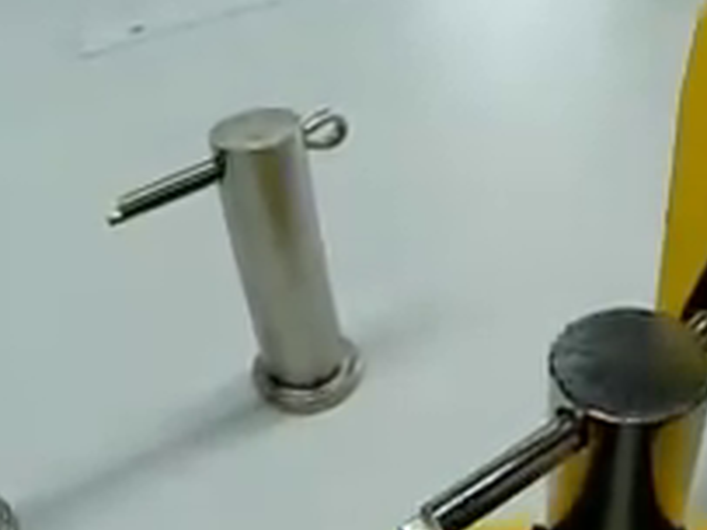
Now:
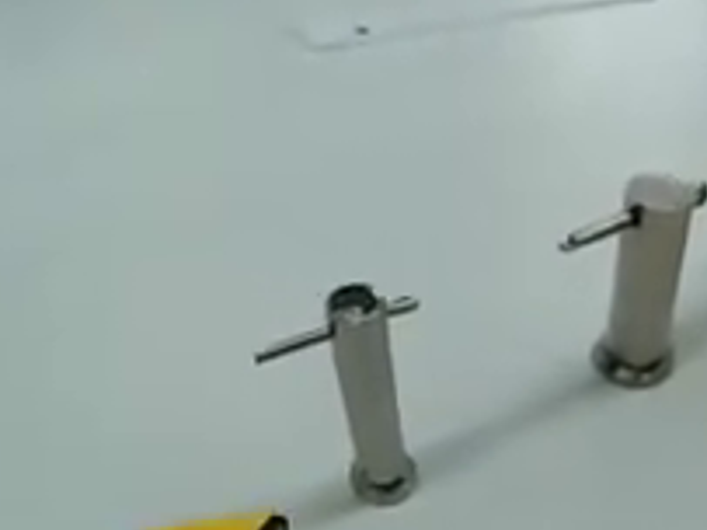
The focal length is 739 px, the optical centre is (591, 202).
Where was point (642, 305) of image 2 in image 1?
[270, 295]
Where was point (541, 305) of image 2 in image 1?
[216, 309]
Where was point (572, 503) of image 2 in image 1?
out of view
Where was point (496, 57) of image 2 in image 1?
[268, 37]
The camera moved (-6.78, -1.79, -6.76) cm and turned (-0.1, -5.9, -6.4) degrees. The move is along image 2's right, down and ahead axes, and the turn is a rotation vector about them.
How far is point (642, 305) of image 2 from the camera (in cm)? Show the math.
Match in image 1: (270, 295)
Lens distortion: too large to triangulate
Estimated depth ≈ 21.5 cm
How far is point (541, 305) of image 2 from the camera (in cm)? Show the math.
Match in image 1: (216, 309)
Lens distortion: too large to triangulate
Estimated depth ≈ 25.8 cm
